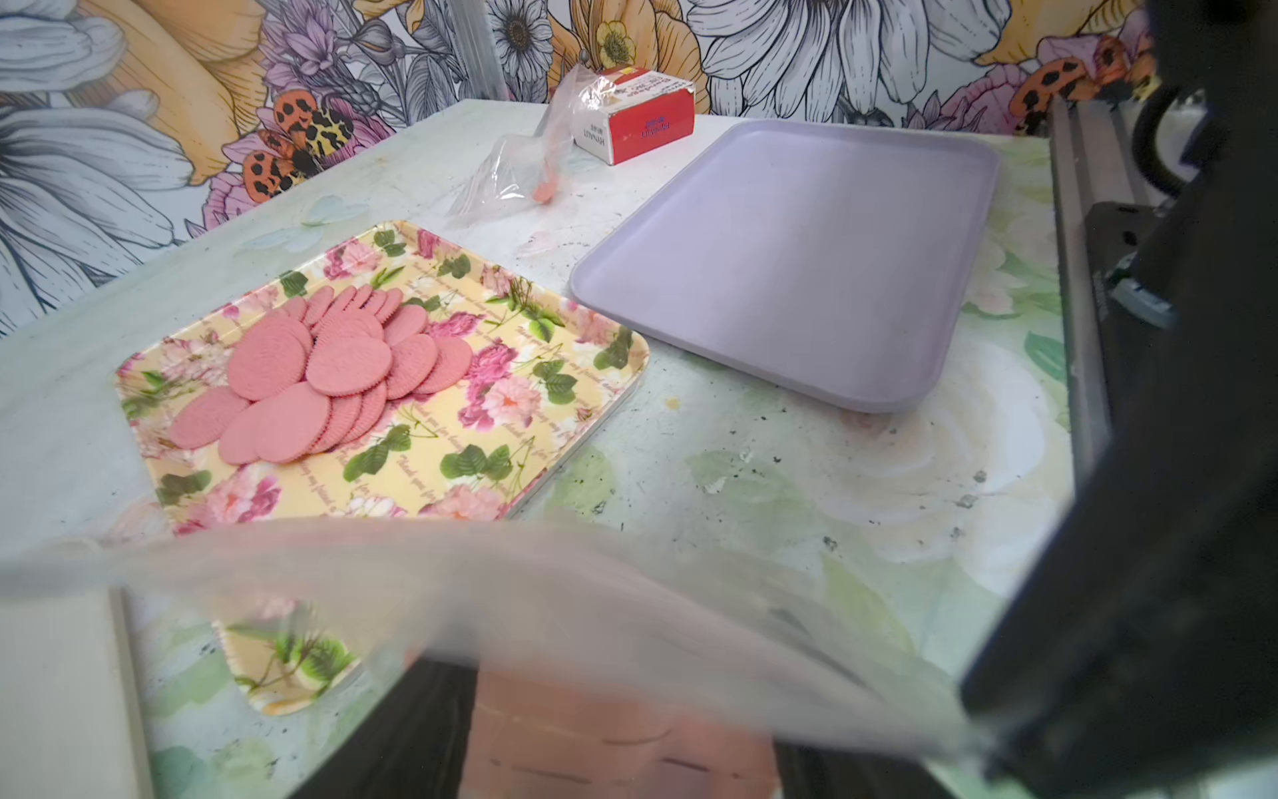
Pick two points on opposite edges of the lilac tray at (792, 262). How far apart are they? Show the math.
Real size ≈ 22.6 cm
Edge pixels: (652, 197), (964, 290)
Apparent size = √((964 - 652)² + (290 - 197)²) = 326 px
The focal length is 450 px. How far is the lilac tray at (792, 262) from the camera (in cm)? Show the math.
Depth = focal length × real size / apparent size = 450 × 22.6 / 326 = 31.2 cm
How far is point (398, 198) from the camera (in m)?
0.463
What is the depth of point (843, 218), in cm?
33.2
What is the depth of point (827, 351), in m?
0.246
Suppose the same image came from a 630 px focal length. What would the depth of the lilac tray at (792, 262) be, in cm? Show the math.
Depth = focal length × real size / apparent size = 630 × 22.6 / 326 = 43.7 cm
